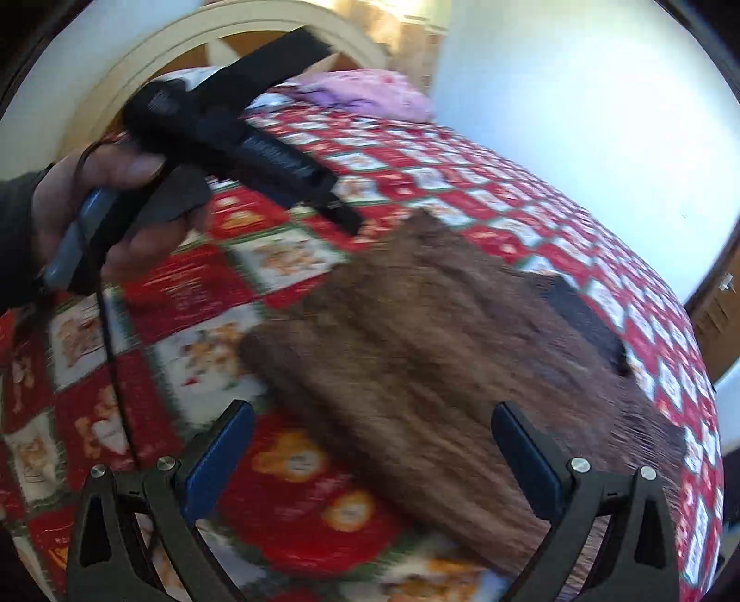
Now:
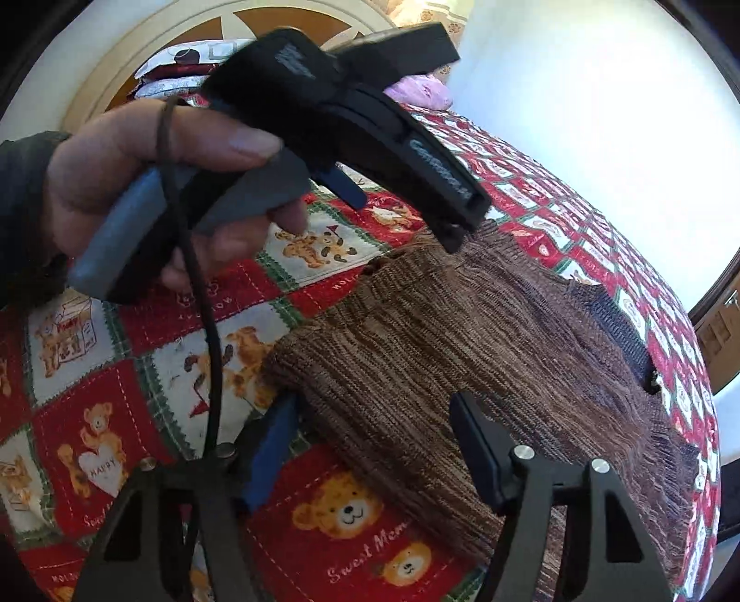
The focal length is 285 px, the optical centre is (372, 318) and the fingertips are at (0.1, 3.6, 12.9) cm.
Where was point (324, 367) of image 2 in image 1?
[284, 348]
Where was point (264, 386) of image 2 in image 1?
[241, 364]
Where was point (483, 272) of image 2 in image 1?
[430, 270]
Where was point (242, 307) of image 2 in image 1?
[226, 307]
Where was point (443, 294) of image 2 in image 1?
[385, 289]
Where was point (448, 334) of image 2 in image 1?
[388, 320]
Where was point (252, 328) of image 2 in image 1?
[233, 323]
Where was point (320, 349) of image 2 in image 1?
[280, 336]
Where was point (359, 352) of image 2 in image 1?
[312, 336]
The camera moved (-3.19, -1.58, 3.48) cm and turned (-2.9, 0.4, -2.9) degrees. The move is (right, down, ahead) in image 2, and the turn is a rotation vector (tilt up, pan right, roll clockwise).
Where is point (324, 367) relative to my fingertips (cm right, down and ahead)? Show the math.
In image 1: (284, 348)
Lens distortion: small
Without the rotation = (284, 348) rotated by (2.9, -0.4, 2.9) degrees = (281, 329)
Shift in x = 281 - 324 = -43 px
Pixels from centre = 281 - 372 = -91 px
Depth = (focal length * move right - pixels from centre * move ahead) / shift = (285 * (-3.19) - (-91) * 3.48) / (-43) = (-909.15 - (-316.68)) / (-43) = -592.47 / (-43) = 13.8 cm
Right of the camera = (x - centre x) * depth / focal length = (324 - 372) * 13.8 / 285 = -2.3 cm
Down from the camera = (y - centre y) * depth / focal length = (367 - 318) * 13.8 / 285 = 2.4 cm
From the fingertips = (right, down, depth) - fingertips = (-2.3, 2.4, 13.8) - (0.1, 3.6, 12.9) = (-2.4, -1.2, 0.9) cm
Between the fingers? maybe
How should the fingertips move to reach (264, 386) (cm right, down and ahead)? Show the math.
In image 1: (241, 364)
Lens distortion: small
Without the rotation = (241, 364) rotated by (2.9, -0.4, 2.9) degrees = (238, 343)
Shift in y = 343 - 386 = -43 px
Pixels from centre = 343 - 318 = 25 px
Depth = (focal length * move down - pixels from centre * move ahead) / shift = (285 * (-1.58) - 25 * 3.48) / (-43) = (-450.3 - 87) / (-43) = -537.3 / (-43) = 12.5 cm
Right of the camera ≈ -5.1 cm
Down from the camera ≈ 3.2 cm
From the fingertips = (right, down, depth) - fingertips = (-5.1, 3.2, 12.5) - (0.1, 3.6, 12.9) = (-5.2, -0.4, -0.4) cm
Between the fingers? no
